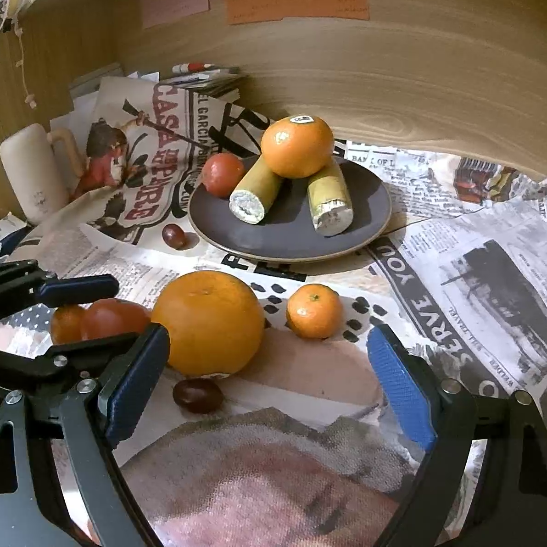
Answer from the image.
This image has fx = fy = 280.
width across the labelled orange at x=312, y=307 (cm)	3.2
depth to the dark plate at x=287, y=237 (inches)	9.4
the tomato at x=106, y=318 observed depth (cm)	13.6
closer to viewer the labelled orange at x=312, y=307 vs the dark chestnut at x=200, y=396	dark chestnut
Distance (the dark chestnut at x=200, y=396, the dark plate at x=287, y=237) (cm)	14.8
